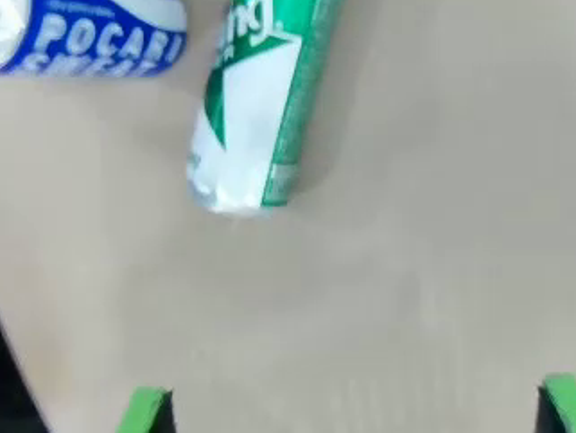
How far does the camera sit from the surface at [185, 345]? 0.374 m.
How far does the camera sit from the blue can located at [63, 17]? 0.243 m.
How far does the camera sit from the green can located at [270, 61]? 0.280 m.
